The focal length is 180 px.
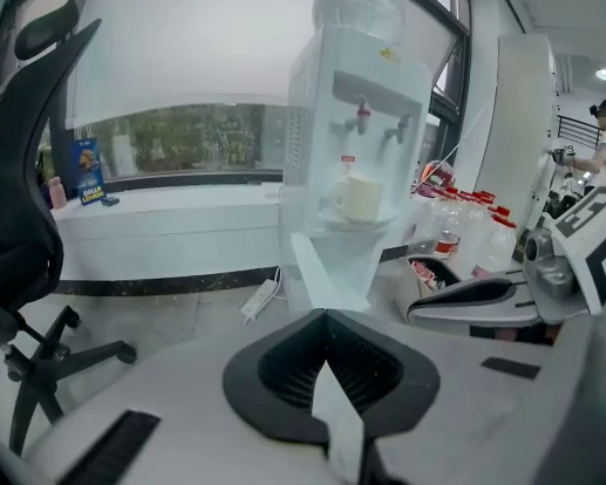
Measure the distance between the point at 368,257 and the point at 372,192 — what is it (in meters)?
0.31

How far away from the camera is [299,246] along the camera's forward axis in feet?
1.24

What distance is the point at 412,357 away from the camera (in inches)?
2.17

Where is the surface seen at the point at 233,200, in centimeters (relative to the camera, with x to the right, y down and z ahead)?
(-26.0, -15.1, 63.4)

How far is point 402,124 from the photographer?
295mm

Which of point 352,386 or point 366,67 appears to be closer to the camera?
point 352,386

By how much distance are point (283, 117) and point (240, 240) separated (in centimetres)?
65.8

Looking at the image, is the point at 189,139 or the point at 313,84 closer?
the point at 313,84

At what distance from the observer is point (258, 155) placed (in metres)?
0.86

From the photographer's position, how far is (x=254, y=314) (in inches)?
25.50

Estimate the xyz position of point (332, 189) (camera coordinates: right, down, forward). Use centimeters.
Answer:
(6.0, -11.2, 35.5)

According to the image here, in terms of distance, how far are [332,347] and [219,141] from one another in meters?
0.98

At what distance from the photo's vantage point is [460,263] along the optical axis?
685 millimetres

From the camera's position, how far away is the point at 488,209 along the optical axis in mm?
603

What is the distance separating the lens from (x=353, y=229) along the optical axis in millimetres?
409

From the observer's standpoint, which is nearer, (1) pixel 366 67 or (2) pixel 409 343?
(2) pixel 409 343

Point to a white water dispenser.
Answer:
[355,145]

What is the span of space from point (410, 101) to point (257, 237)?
0.66m
